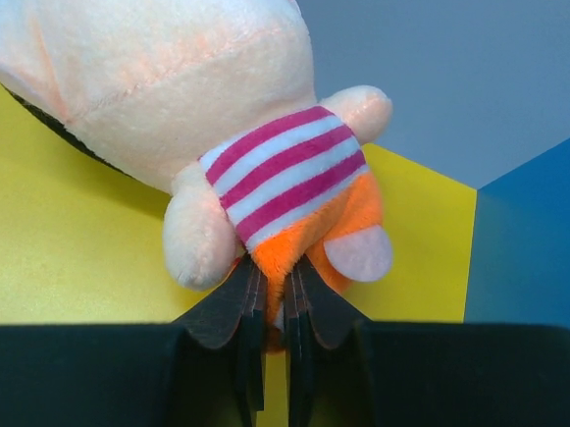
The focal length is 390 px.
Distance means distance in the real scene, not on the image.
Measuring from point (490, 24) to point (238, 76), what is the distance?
0.257m

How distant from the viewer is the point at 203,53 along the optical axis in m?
0.120

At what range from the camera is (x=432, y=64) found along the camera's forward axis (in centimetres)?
31.0

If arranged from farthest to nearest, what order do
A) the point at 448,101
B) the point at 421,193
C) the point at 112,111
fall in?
the point at 448,101
the point at 421,193
the point at 112,111

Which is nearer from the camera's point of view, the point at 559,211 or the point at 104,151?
the point at 104,151

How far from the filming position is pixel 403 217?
217mm

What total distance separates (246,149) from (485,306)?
0.484ft

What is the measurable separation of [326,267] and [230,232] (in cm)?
4.0

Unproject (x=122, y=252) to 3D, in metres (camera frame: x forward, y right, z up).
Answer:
(0.172, -0.073, -0.018)

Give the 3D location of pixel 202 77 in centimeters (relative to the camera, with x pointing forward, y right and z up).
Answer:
(12.2, -2.6, 4.4)

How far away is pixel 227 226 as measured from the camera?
0.128 metres

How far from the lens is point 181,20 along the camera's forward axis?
0.385 ft

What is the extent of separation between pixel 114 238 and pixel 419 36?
270 millimetres

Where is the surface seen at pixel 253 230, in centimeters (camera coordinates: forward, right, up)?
(12.5, -1.0, -0.5)

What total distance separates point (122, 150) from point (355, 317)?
0.095m

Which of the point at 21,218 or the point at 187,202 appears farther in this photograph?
the point at 21,218

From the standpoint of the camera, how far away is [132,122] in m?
0.124

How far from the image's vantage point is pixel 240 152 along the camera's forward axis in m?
0.130

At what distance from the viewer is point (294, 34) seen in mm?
130

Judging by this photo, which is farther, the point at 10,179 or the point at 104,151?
the point at 10,179

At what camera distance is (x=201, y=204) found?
0.128 m

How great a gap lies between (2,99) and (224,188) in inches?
5.36

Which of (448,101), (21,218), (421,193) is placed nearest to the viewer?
(21,218)
